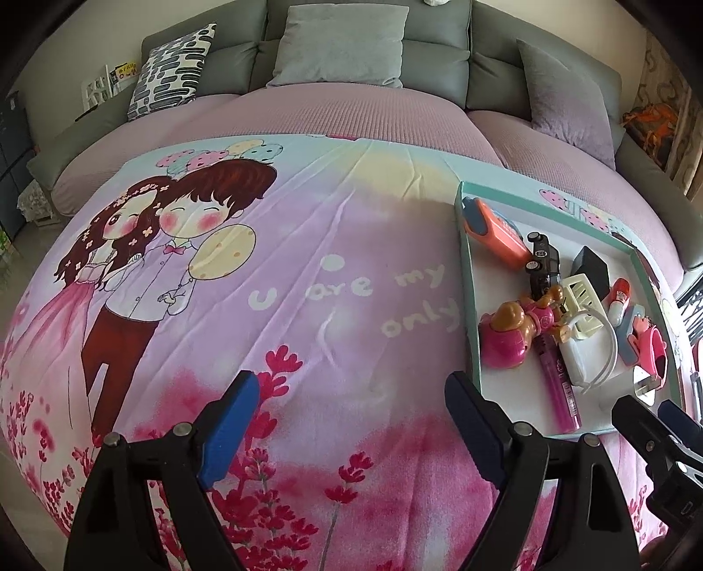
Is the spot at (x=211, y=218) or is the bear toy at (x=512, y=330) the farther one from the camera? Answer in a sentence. Checking the spot at (x=211, y=218) against the bear toy at (x=512, y=330), the farther from the camera turns out to be the spot at (x=211, y=218).
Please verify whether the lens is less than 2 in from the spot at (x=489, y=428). No
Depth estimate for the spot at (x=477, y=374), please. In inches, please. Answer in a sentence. The camera is separated from the spot at (x=477, y=374) by 5.3 in.
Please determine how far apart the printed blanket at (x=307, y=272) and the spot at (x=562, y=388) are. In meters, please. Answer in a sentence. distance from the printed blanket at (x=307, y=272) to the spot at (x=562, y=388) is roughly 0.209 m
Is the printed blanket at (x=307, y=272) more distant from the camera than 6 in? Yes
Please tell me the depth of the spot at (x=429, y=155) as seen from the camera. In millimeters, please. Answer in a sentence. The spot at (x=429, y=155) appears at a camera distance of 319 mm.
